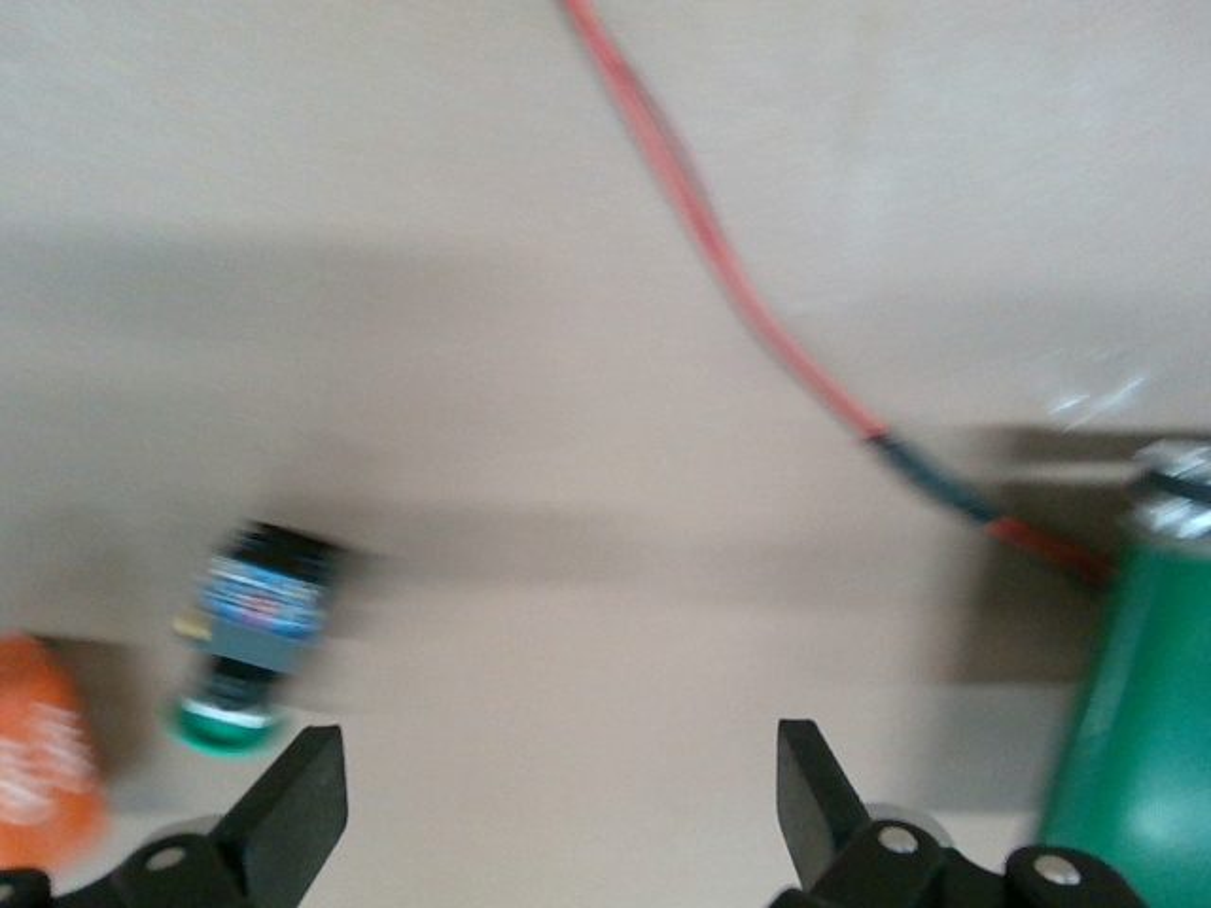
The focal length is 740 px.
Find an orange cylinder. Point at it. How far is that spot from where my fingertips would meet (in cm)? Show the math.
Where the fingertips would meet: at (565, 739), depth ≈ 16.4 cm
Orange cylinder: at (52, 808), depth ≈ 26.6 cm
Forward = object depth − fingertip depth = 26.6 − 16.4 = 10.2 cm
Right of the fingertips ≈ -19.4 cm
Down from the fingertips ≈ 6.4 cm
Straight-line distance = √(forward² + right² + down²) = √(10.2² + (-19.4)² + 6.4²) = 22.8 cm
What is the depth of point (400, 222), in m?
0.236
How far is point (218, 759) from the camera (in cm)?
30.4
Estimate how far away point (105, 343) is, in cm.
24.2
